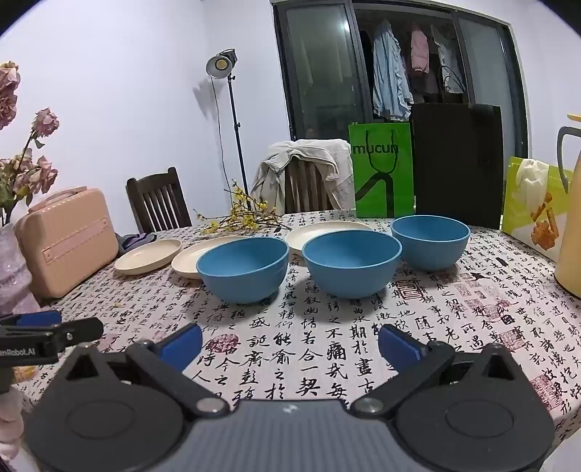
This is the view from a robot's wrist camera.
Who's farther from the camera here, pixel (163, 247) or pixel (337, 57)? Pixel (337, 57)
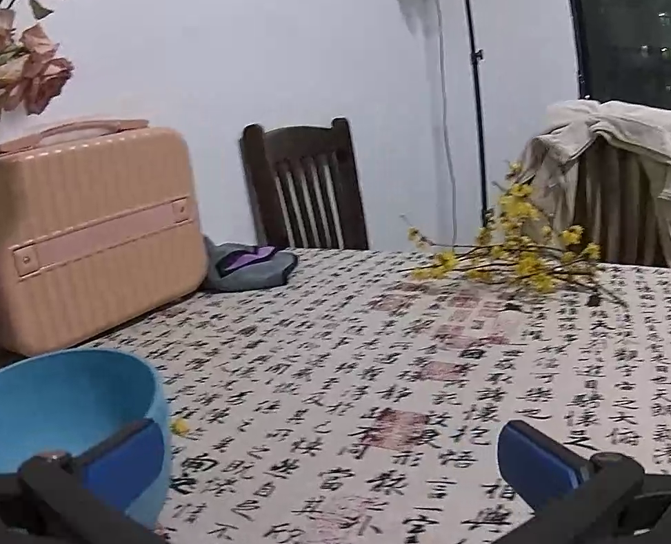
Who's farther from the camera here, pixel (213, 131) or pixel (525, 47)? Pixel (525, 47)
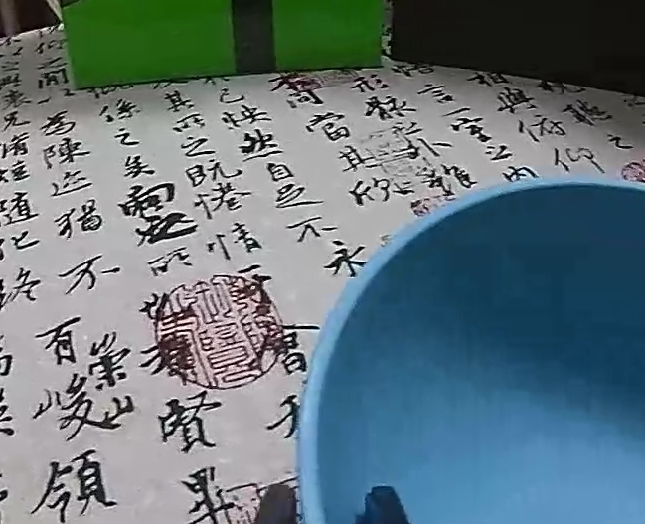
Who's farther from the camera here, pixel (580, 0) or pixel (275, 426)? Pixel (580, 0)
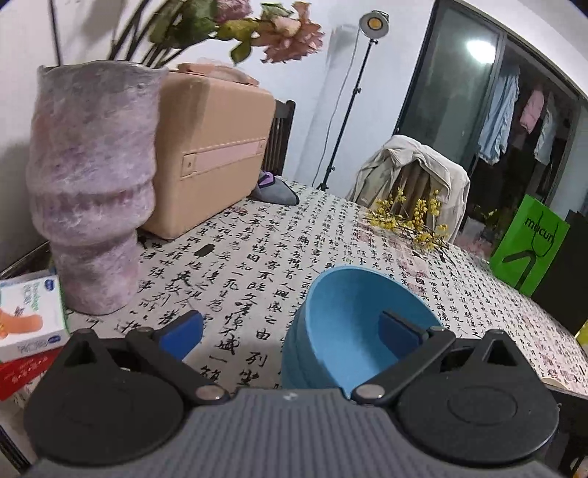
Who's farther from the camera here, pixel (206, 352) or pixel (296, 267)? Pixel (296, 267)
